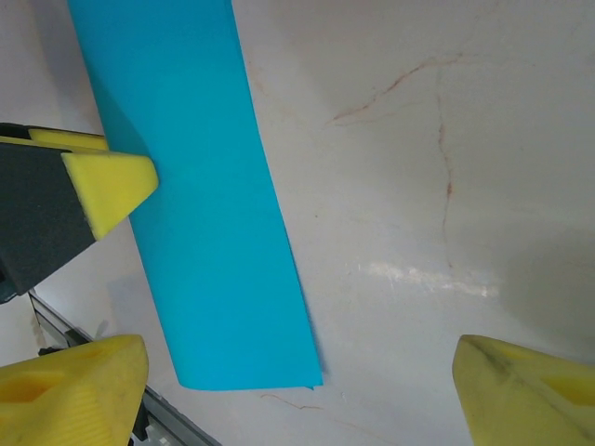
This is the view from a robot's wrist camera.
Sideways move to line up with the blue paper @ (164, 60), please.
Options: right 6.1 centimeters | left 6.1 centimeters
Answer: left 6.1 centimeters
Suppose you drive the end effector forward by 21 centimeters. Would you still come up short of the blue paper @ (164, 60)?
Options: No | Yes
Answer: No
